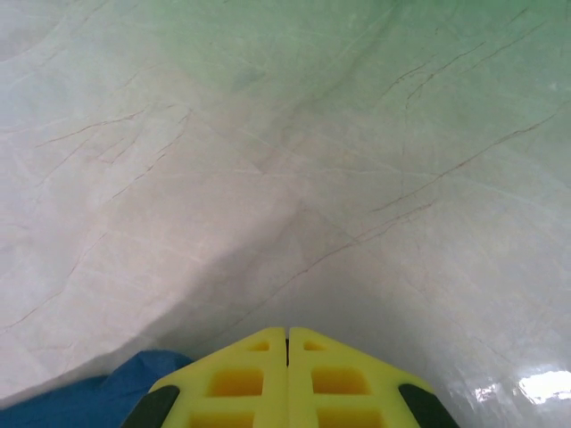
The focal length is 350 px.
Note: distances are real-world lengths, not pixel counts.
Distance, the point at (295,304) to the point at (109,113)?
The 3D distance between the point at (295,304) and the point at (109,113) comes to 11.5 centimeters.
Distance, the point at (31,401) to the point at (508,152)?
The 3D distance between the point at (31,401) and the point at (508,152) comes to 24.3 centimeters.
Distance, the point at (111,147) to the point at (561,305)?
The 3D distance between the point at (111,147) and the point at (561,305) comes to 18.4 centimeters.
